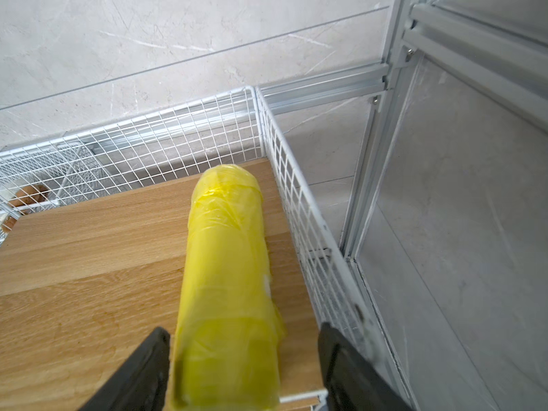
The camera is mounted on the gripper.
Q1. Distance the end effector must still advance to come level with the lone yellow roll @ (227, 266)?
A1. About 28 mm.

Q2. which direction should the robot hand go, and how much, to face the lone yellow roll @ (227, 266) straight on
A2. Left: 11 mm, then up: 11 mm.

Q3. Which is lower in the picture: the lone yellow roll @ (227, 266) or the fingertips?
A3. The fingertips.

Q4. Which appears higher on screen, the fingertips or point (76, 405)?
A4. The fingertips.

